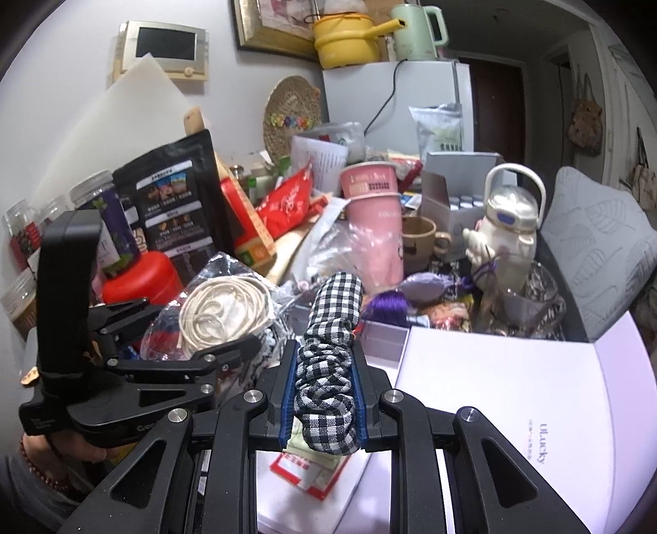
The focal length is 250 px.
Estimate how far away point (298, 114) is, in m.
0.507
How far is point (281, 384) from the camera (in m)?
0.085
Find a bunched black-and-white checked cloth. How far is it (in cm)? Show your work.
Location: (333, 341)
Opposite edges: (298, 362), (350, 363)
Size in the image = sqrt((350 - 298)**2 + (363 - 362)**2) = 52 px
Physical size ~ 2.2 cm
Depth = focal length * physical size / size in the image = 250 * 2.2 / 52 = 10.6 cm
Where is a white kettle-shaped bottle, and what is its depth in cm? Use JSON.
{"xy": [509, 222], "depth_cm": 25.2}
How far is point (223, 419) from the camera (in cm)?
6.5
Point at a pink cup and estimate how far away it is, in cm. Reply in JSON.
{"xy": [376, 222], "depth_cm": 31.3}
